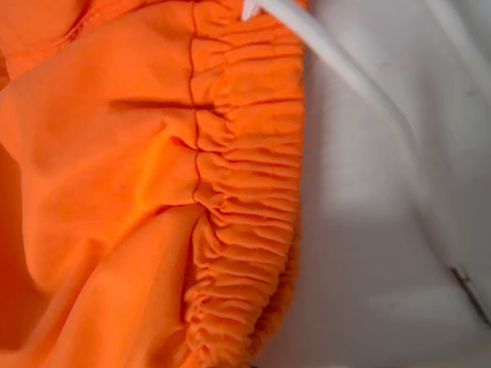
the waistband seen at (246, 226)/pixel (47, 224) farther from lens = pixel (47, 224)
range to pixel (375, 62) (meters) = 0.09
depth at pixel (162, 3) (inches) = 5
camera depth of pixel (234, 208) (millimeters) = 101
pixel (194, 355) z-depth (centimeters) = 9
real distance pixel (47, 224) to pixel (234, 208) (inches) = 4
